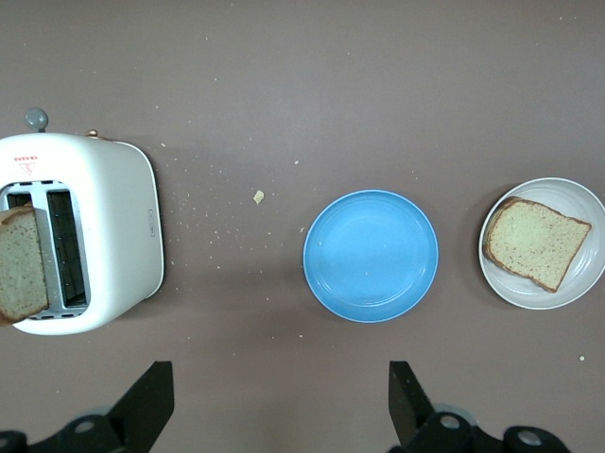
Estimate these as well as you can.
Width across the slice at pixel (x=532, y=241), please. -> Approximately 14.0 cm.
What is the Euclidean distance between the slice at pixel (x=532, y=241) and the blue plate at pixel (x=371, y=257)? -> Approximately 23.8 cm.
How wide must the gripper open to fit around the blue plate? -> Approximately 19.7 cm.
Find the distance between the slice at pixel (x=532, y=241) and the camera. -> Approximately 53.5 cm.
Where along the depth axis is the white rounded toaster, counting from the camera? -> Approximately 38.3 cm.
